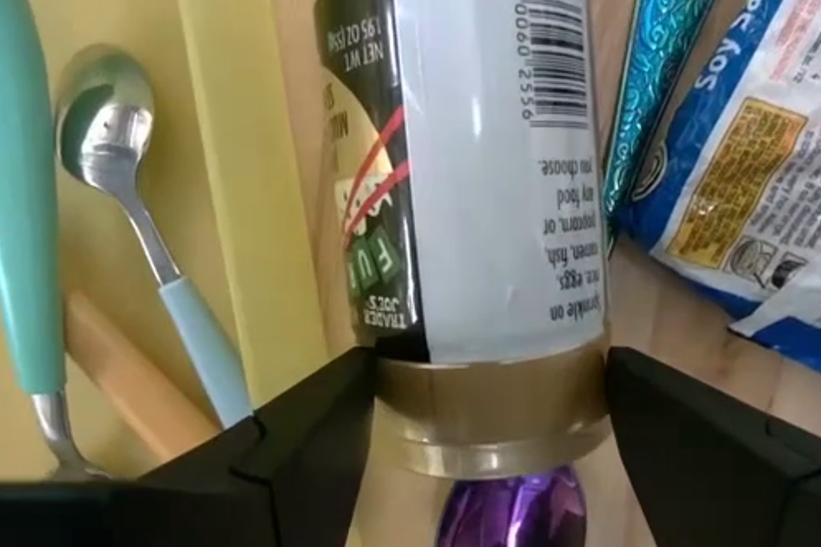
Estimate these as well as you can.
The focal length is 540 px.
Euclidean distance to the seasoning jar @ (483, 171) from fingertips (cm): 4.1
